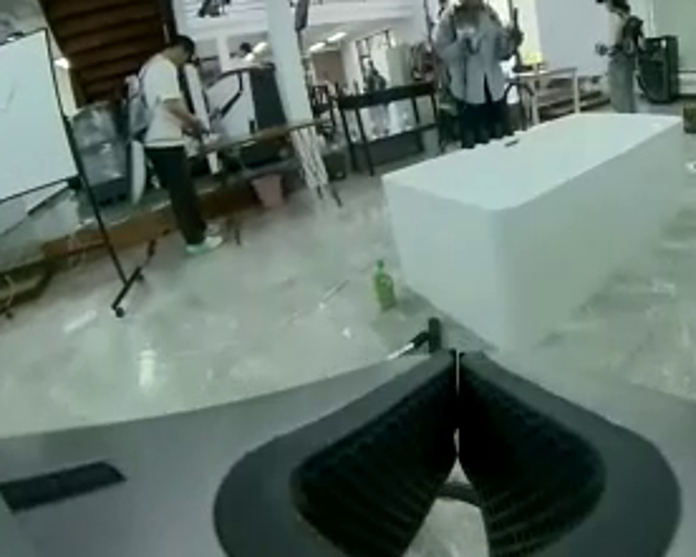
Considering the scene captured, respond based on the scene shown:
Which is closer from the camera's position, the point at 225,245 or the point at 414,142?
the point at 225,245

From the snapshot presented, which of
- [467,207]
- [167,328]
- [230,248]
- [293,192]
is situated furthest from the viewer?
[293,192]

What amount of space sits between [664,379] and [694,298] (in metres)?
0.476

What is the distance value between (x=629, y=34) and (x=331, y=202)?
3423mm

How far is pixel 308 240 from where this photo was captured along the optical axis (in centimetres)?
286.3

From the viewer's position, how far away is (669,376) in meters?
0.977

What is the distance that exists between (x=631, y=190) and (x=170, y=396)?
217.1cm

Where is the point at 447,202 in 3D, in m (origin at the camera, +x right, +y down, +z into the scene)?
(0.339, -0.254, 1.278)

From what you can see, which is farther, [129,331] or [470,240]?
[129,331]

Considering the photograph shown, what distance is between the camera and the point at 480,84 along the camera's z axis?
2.000m

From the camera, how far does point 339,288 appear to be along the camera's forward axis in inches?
84.91

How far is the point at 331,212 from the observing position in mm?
3269

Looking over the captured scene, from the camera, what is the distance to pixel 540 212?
43.49 inches

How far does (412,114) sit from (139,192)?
3049mm

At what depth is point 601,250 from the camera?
4.344 feet

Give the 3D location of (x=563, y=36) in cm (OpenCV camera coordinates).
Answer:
(318.9, -362.4, 437.9)

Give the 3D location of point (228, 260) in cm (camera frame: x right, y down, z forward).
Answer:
(-86.6, -10.7, 287.3)

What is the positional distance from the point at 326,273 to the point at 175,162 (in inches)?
57.44

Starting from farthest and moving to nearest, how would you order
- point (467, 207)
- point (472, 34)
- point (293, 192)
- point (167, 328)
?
point (293, 192), point (167, 328), point (472, 34), point (467, 207)

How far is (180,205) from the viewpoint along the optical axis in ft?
9.613

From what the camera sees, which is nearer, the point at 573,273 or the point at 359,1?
the point at 573,273

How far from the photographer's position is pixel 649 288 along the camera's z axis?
1314mm

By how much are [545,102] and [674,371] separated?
4.532 metres
